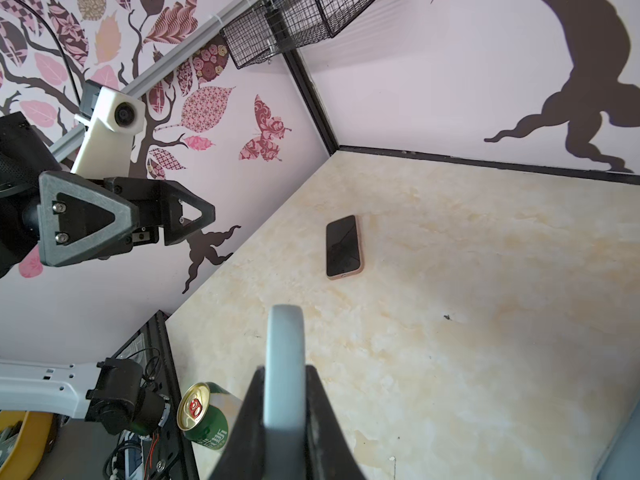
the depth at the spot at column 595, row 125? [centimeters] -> 44.7 cm, roughly.
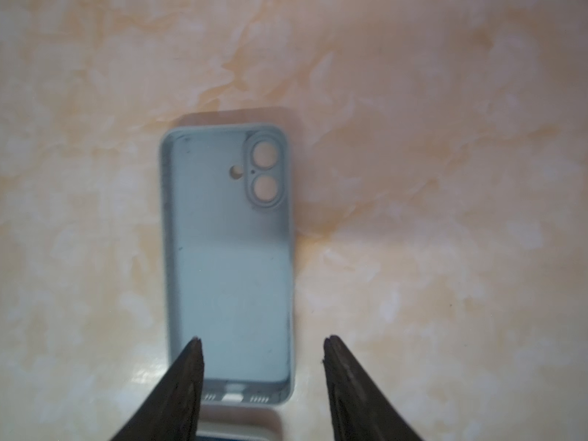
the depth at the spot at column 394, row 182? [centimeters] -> 14.2 cm, roughly.
